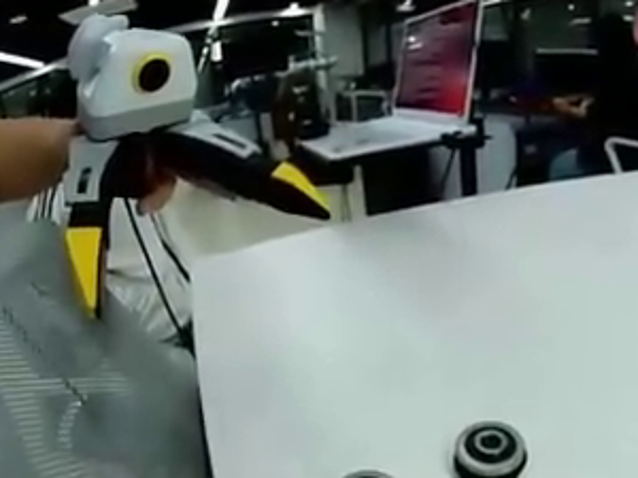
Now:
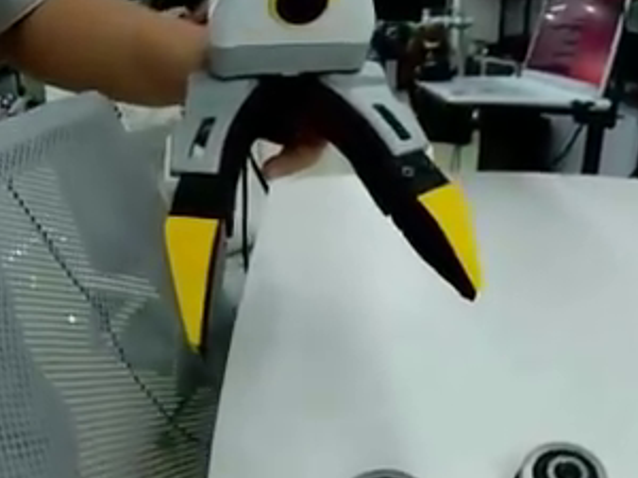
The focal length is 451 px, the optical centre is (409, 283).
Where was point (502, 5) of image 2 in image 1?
[364, 36]
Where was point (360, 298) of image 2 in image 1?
[297, 351]
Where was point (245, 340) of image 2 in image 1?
[215, 406]
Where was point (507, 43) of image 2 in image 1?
[373, 73]
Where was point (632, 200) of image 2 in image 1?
[510, 211]
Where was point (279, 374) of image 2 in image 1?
[252, 426]
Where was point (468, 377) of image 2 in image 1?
[399, 392]
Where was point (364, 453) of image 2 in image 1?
[336, 467]
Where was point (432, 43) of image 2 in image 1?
[301, 88]
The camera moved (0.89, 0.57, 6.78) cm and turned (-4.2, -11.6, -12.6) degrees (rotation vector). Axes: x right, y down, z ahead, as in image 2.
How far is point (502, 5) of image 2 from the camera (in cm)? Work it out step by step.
Same point in image 1: (364, 36)
Lens distortion: too large to triangulate
Depth ≈ 384.6 cm
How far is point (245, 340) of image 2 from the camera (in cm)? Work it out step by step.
Same point in image 1: (215, 406)
Lens distortion: too large to triangulate
Depth ≈ 27.8 cm
